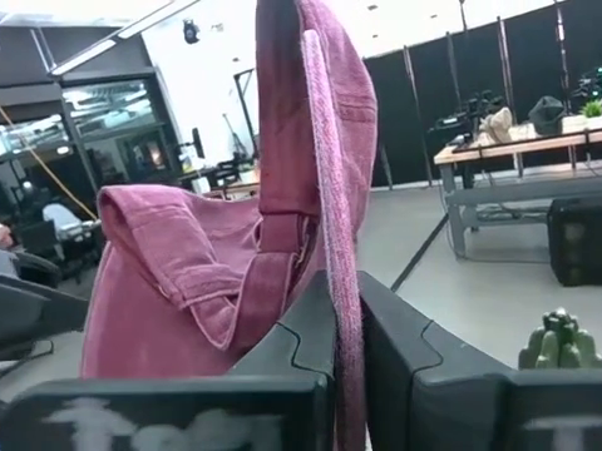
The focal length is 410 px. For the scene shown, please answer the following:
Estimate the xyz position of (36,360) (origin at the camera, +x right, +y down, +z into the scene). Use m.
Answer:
(-2.154, 1.102, 3.350)

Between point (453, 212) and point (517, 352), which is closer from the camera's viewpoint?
point (517, 352)

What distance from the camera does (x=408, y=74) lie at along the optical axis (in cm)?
459.6

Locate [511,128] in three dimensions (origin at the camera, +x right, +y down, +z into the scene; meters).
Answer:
(1.504, -0.695, 2.853)

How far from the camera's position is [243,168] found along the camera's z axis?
4094mm

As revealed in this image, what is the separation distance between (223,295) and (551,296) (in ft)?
8.767

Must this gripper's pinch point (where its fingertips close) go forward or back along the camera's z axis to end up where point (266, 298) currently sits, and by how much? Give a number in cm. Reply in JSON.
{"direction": "forward", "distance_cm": 4.2}

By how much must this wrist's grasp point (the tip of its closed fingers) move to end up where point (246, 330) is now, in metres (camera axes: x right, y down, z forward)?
(-0.034, 0.022, 0.047)

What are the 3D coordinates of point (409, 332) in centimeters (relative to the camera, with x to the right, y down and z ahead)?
(1.9, 1.9, 7.0)

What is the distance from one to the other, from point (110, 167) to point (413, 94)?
3.812m

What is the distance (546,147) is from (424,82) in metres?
2.382

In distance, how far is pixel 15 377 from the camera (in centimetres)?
314.6

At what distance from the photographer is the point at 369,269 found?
3.352 meters

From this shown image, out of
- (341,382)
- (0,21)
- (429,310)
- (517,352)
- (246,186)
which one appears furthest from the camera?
(0,21)

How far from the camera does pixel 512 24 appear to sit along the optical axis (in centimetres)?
384.2

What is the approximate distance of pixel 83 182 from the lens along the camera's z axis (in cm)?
500.5

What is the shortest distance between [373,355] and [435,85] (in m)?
4.874

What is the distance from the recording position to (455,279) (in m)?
2.826

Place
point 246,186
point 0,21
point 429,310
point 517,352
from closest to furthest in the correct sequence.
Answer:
point 517,352 → point 429,310 → point 246,186 → point 0,21

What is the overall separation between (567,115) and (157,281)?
10.941ft

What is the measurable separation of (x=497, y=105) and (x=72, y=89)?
4802mm

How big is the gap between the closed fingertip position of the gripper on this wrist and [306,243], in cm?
3.9

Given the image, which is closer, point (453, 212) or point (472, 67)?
point (453, 212)

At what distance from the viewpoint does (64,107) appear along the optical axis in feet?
16.299

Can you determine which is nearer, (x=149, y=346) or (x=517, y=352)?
(x=149, y=346)

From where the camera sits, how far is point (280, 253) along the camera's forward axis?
0.148 meters

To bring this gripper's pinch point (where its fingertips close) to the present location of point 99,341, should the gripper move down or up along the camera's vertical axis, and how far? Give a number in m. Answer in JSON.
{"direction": "down", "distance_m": 0.034}
